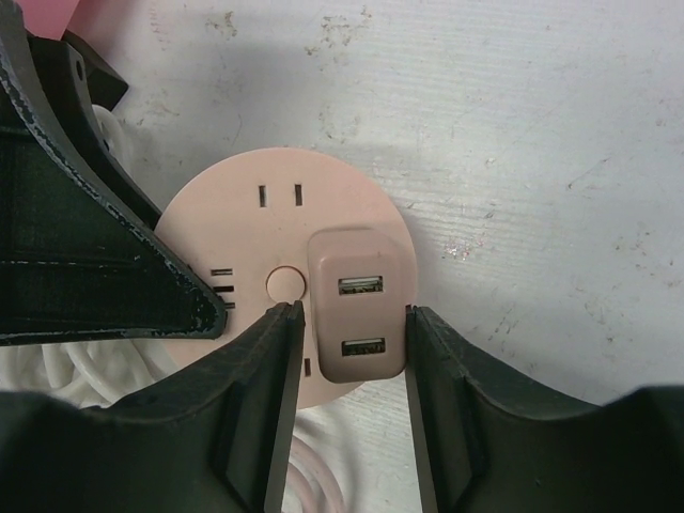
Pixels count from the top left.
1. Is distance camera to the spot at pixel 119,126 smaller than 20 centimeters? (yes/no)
no
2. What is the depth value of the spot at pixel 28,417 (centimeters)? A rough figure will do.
Estimated at 3 centimeters.
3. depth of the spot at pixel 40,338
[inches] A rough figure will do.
Close to 6 inches.
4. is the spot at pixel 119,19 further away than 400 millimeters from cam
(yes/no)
no
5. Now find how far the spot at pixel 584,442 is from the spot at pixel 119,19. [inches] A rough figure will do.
Roughly 13 inches in a straight line.
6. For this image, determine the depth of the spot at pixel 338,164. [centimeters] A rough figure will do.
The spot at pixel 338,164 sits about 17 centimeters away.
